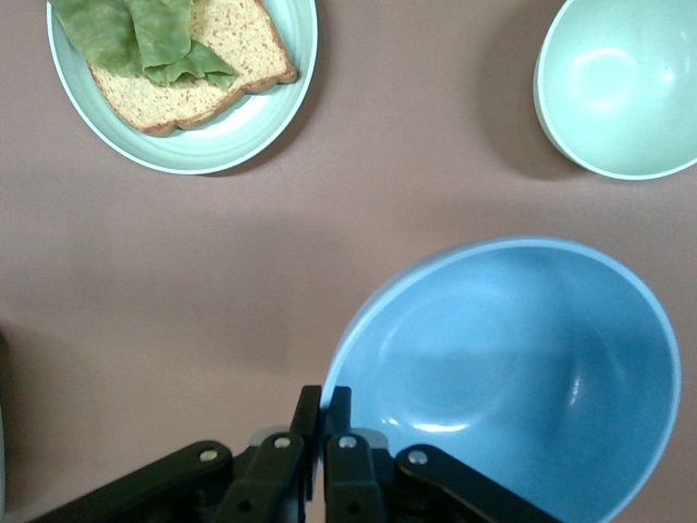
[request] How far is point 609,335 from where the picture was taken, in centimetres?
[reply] ~17 centimetres.
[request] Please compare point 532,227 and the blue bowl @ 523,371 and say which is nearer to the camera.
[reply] The blue bowl @ 523,371.
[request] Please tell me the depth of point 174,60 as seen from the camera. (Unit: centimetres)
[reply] ~30 centimetres.
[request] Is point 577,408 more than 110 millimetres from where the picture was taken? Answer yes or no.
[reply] Yes.
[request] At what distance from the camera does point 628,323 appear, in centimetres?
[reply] ~16 centimetres.
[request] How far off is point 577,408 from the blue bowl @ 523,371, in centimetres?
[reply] ~3 centimetres.
